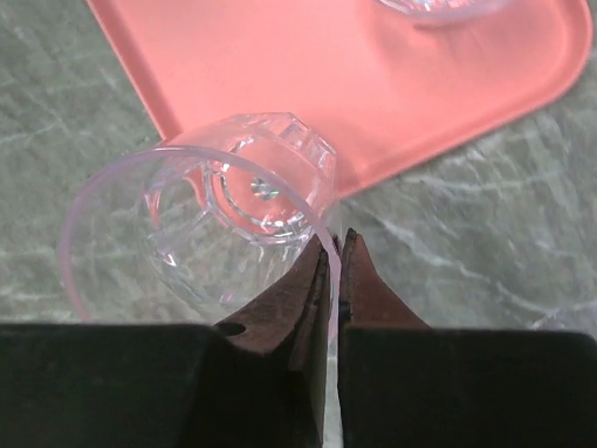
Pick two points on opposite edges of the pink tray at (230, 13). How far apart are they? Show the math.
True size ≈ 24.6 cm
Opposite edges: (89, 3), (556, 97)
Size in the image = √((556 − 89)² + (97 − 3)²) = 476 px
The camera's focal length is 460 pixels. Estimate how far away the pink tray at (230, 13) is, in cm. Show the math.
Depth = focal length × true size ÷ size in the image = 460 × 24.6 ÷ 476 = 23.8 cm
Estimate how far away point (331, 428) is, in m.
0.06
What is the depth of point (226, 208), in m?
0.22
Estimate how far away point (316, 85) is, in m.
0.24
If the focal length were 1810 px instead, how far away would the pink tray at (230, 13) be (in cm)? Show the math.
Depth = focal length × true size ÷ size in the image = 1810 × 24.6 ÷ 476 = 93.5 cm
